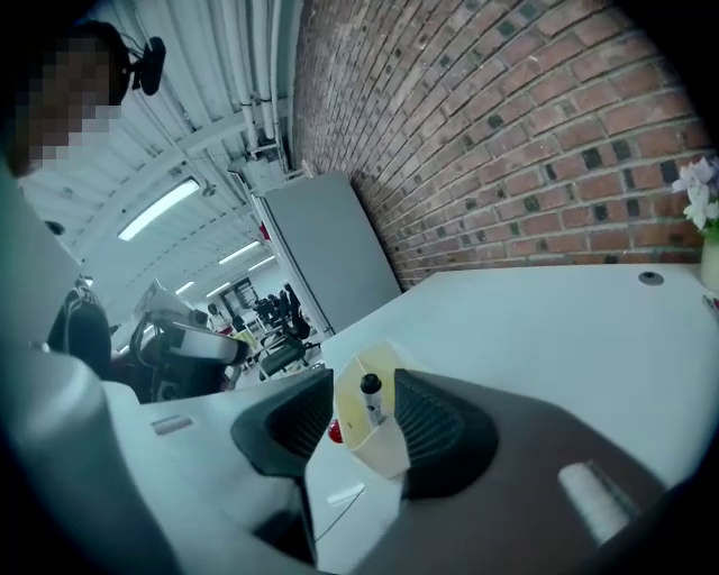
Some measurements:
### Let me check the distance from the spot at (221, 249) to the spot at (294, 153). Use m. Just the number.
2.710

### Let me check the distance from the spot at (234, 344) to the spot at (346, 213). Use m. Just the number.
0.926

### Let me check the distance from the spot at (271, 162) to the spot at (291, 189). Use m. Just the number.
1.617

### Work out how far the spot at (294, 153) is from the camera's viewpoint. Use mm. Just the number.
1722

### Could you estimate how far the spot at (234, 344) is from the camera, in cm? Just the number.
12.1

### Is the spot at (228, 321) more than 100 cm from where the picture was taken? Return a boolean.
true

